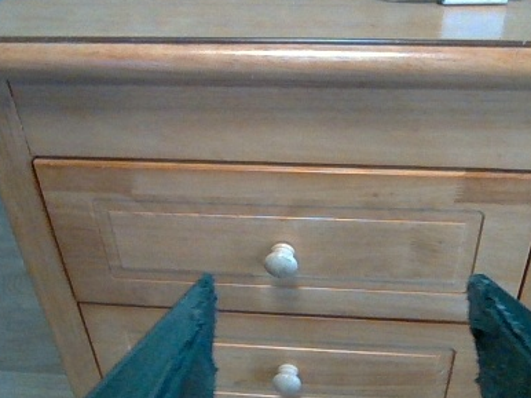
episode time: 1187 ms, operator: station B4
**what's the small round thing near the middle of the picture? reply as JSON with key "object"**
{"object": "knob"}

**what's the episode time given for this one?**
The episode time is 1187 ms.

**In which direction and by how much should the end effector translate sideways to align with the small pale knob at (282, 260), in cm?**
left: 1.3 cm

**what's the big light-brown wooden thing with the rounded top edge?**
It's a wooden chest of drawers.

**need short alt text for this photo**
Front of a wooden dresser, seen between dark gripper fingers

